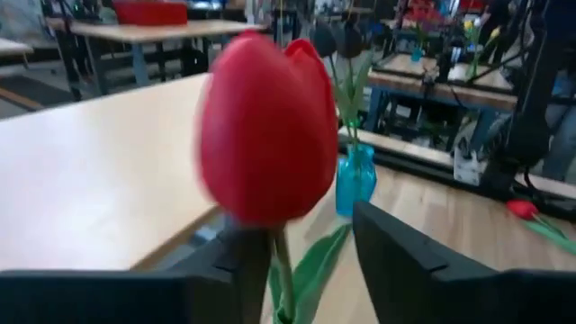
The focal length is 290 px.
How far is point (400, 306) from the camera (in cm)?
7.2
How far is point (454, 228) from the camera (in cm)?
52.6
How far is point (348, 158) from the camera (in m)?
0.507
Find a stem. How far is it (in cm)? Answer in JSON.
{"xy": [281, 241], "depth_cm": 10.0}
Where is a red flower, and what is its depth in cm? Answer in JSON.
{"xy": [268, 145], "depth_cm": 7.7}
